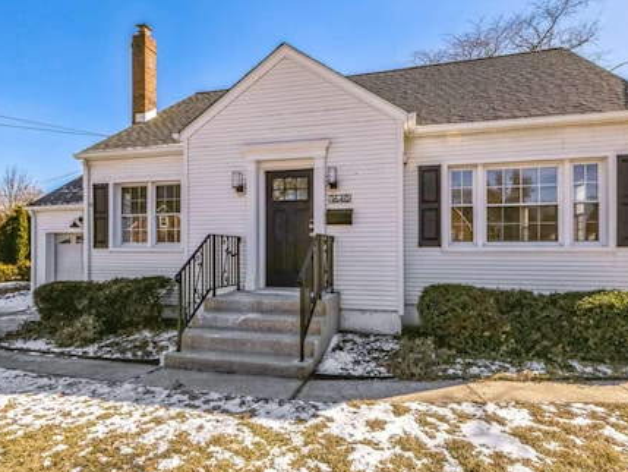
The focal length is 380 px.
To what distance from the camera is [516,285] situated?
20.2ft

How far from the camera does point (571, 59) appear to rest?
747 centimetres

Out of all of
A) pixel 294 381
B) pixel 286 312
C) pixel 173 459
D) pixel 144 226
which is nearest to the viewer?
pixel 173 459

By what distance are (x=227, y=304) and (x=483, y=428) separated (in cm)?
387

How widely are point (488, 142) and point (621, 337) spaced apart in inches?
130

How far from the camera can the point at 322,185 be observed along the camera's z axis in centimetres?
640

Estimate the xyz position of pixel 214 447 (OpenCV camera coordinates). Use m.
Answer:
(-0.81, 1.71, 3.25)

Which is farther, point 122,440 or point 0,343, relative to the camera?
point 0,343

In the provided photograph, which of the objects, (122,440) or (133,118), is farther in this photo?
(133,118)

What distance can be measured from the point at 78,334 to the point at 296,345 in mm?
3943

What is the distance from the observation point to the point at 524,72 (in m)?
7.33

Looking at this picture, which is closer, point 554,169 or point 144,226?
point 554,169

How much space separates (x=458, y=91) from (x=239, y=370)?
6447 millimetres

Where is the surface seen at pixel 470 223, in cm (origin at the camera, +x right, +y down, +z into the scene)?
(269, -24, 641)

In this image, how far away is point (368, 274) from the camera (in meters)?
6.34

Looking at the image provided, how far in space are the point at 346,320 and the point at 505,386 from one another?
265 cm

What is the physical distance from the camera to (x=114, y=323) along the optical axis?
6958 mm

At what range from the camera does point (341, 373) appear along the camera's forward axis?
491 cm

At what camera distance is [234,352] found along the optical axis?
5.29 m

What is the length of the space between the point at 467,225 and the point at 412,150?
5.25ft

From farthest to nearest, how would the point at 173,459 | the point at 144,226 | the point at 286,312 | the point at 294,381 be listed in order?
1. the point at 144,226
2. the point at 286,312
3. the point at 294,381
4. the point at 173,459

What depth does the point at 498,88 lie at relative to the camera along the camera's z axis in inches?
274

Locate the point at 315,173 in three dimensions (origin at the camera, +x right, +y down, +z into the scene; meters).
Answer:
(0.03, -1.10, 6.43)
